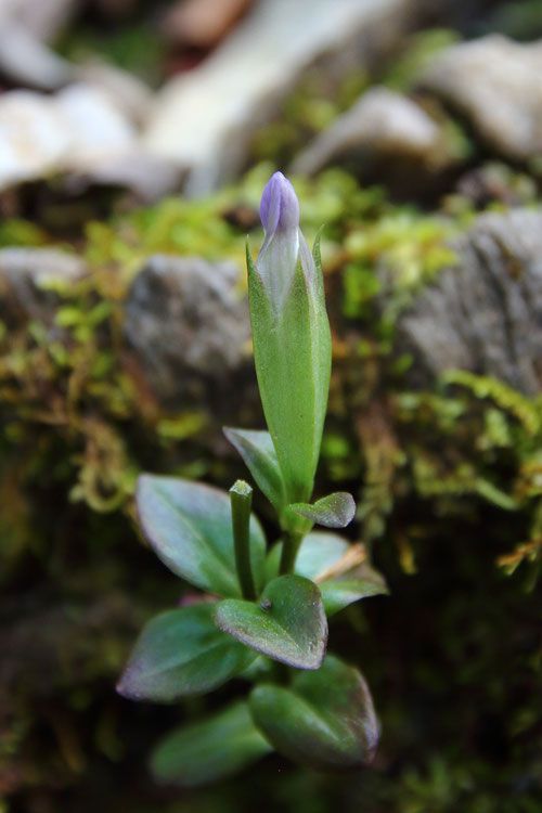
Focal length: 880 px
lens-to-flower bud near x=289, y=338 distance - 0.12 metres
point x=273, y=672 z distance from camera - 0.13 metres
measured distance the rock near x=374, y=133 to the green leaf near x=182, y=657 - 0.13 metres
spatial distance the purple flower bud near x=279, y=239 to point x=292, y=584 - 0.05 metres
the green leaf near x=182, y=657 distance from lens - 0.13 metres
